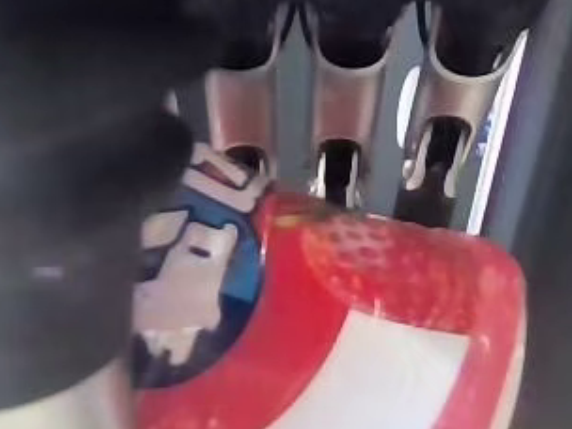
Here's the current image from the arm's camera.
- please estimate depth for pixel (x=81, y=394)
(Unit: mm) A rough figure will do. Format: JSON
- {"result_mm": 61}
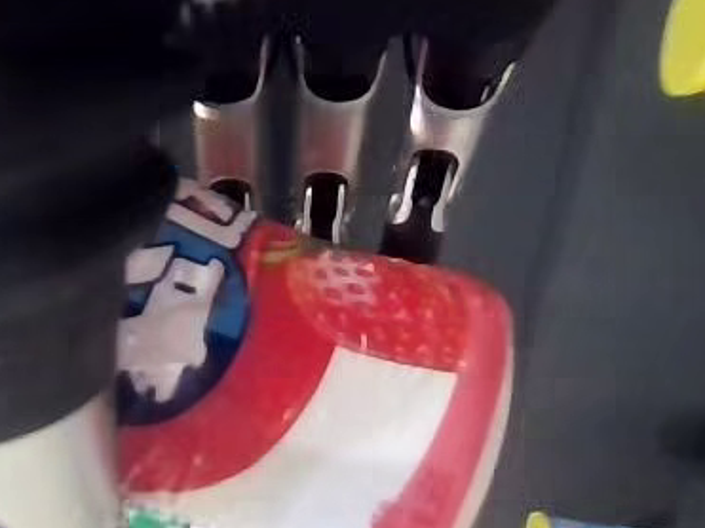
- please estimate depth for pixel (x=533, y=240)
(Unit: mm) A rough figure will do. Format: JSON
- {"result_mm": 549}
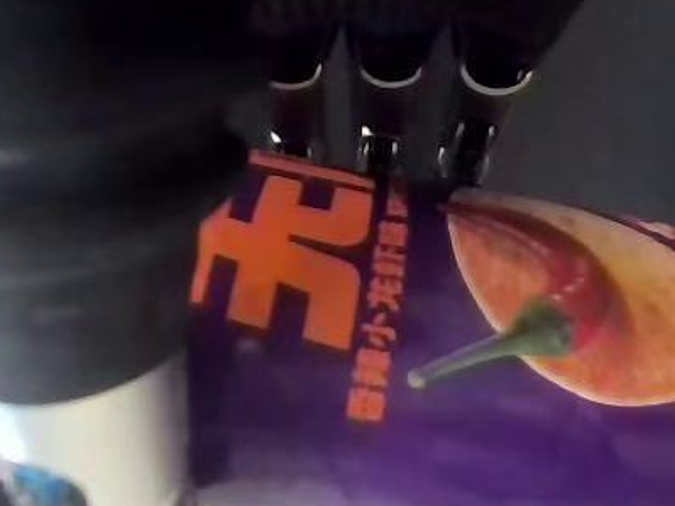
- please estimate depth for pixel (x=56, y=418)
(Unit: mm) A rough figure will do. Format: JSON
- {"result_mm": 60}
